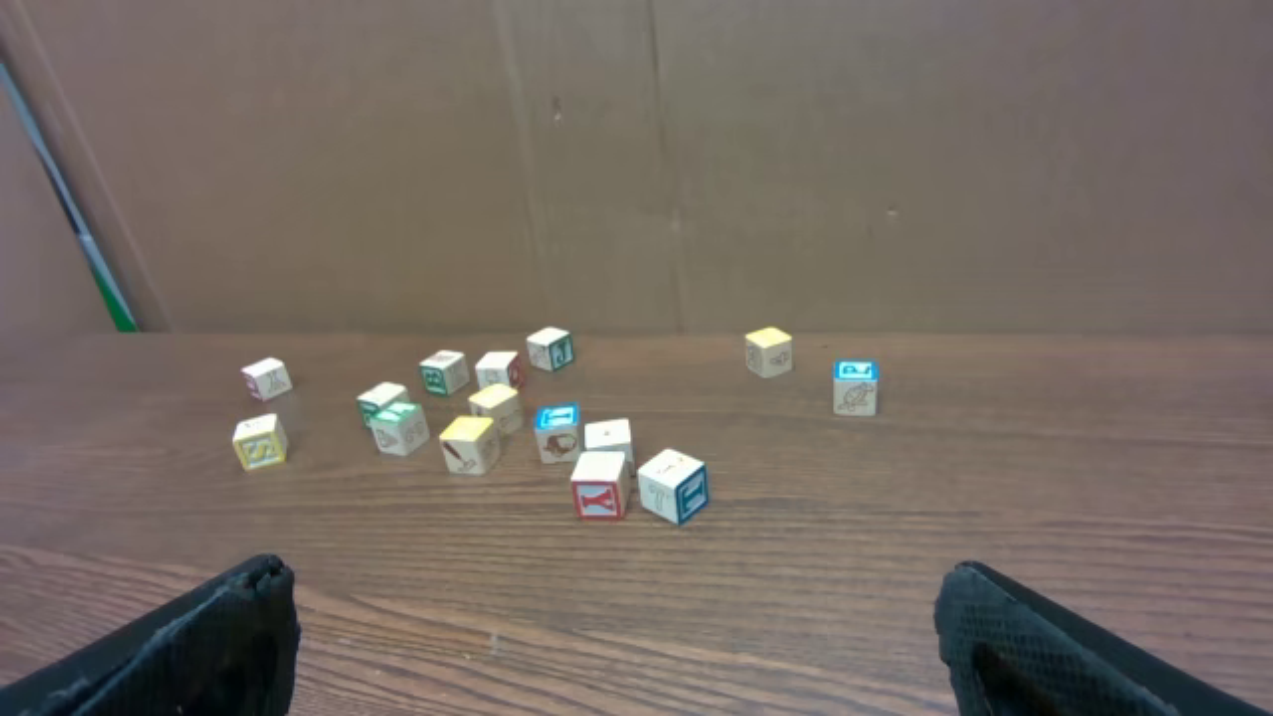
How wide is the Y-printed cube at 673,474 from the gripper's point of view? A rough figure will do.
47 millimetres

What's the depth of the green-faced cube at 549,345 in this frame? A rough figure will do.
597 millimetres

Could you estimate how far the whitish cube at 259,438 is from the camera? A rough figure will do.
504 millimetres

